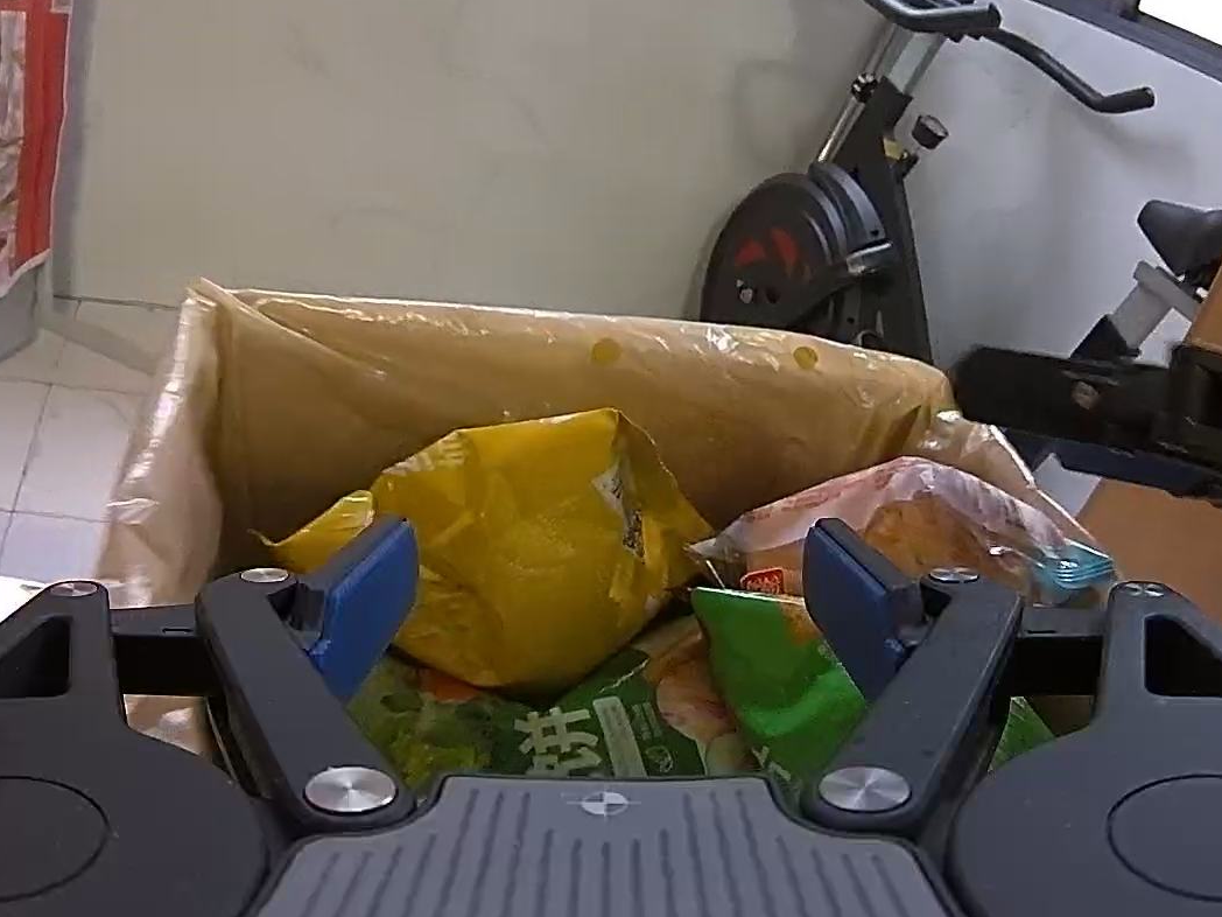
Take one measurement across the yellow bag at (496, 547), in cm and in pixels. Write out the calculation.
Real size ≈ 8.1 cm
Opposite edges: (429, 447), (582, 675)
Size in the image = √((582 − 429)² + (675 − 447)²) = 275 px
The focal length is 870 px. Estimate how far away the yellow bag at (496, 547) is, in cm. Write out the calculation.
Distance = focal length × real size ÷ size in the image = 870 × 8.1 ÷ 275 = 25.6 cm
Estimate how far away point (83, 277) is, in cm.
137.6
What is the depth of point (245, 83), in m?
1.33
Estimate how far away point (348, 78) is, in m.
1.38
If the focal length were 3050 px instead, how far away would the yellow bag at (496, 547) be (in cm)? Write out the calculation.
Distance = focal length × real size ÷ size in the image = 3050 × 8.1 ÷ 275 = 89.8 cm
